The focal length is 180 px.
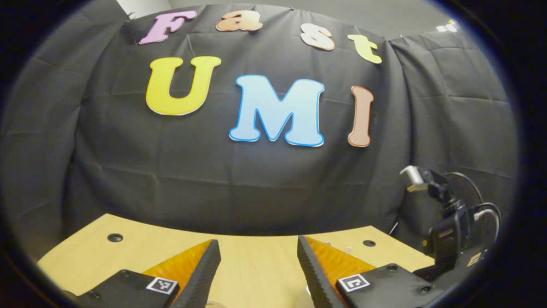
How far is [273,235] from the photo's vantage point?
0.74m

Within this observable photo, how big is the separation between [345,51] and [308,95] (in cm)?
49.6

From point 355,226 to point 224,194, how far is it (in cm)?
74.9

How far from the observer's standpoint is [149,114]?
24.59 inches

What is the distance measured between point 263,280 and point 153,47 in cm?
126.8

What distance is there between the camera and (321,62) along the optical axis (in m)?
0.81

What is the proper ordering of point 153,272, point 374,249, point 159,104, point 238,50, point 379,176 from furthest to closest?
point 379,176 > point 238,50 > point 159,104 > point 374,249 > point 153,272

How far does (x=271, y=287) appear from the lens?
11.45 inches

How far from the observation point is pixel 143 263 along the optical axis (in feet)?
0.88

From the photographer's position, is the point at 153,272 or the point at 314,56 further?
the point at 314,56

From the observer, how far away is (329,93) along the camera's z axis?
802 millimetres

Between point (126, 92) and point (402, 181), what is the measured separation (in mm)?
1681

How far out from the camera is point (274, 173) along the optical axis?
0.75 metres

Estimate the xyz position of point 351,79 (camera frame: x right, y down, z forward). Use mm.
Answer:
(449, -476, 830)

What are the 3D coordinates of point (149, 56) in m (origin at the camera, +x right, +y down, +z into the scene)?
(-0.656, -0.618, 0.613)

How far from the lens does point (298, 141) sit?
77.3 centimetres

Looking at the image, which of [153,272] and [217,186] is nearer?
[153,272]

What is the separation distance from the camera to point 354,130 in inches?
32.11

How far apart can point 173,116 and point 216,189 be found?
0.42 metres

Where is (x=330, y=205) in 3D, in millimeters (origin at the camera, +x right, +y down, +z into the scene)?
(292, 287, 801)

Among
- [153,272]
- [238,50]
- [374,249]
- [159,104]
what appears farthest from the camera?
[238,50]

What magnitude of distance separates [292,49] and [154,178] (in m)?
1.01

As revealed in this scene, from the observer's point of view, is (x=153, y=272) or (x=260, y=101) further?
(x=260, y=101)
